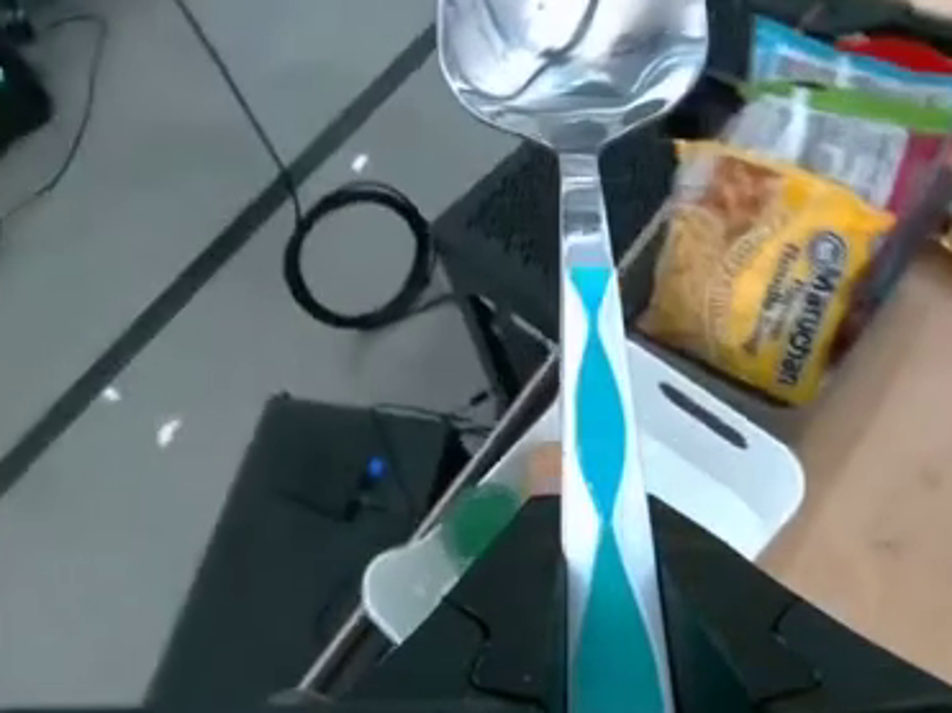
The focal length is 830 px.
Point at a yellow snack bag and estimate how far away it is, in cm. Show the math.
Pixel: (776, 232)
Endpoints: (707, 359), (794, 167)
Size in pixels = √((794 − 707)² + (359 − 167)²) = 211 px
Physical size ≈ 11.9 cm
Depth = focal length × physical size / size in pixels = 830 × 11.9 / 211 = 46.8 cm
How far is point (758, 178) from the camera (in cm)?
44.0
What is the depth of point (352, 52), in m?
2.10
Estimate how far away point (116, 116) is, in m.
2.12
